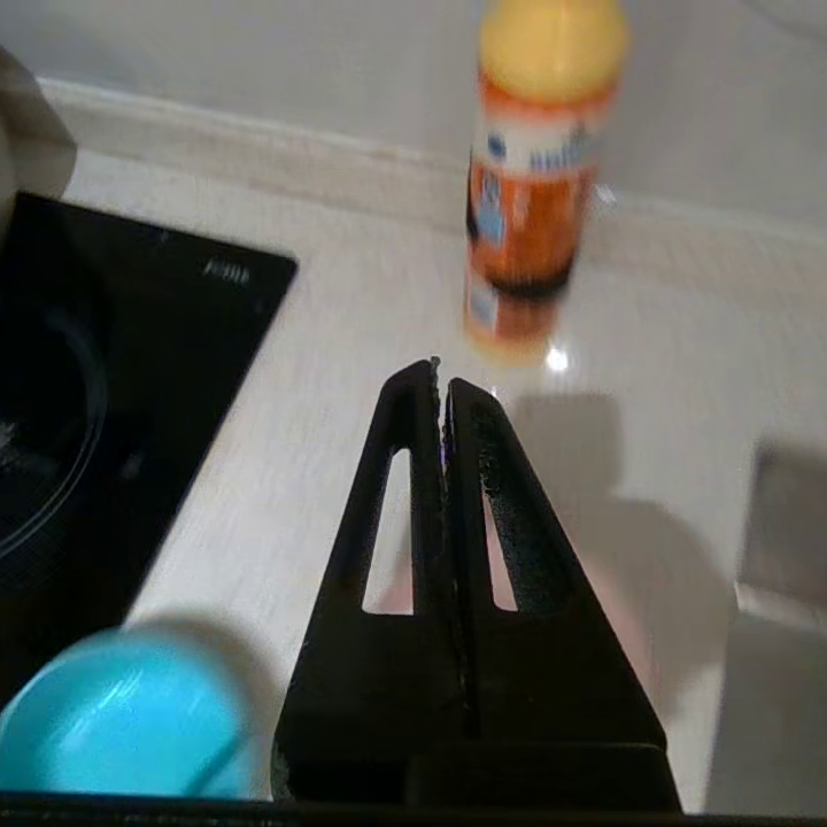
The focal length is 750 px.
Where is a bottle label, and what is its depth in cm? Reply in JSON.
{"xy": [535, 145], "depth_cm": 30.3}
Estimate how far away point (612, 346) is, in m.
0.438
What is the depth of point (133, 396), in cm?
43.8
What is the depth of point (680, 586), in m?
0.375
